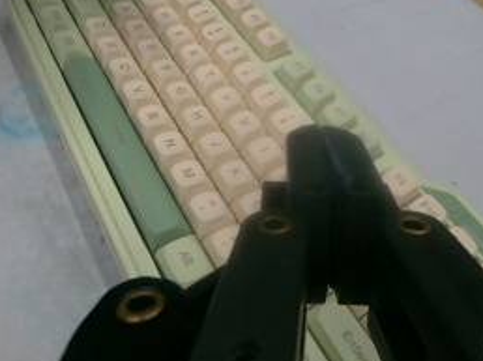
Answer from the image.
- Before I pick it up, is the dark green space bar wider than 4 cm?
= Nope.
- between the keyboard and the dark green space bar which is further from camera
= keyboard
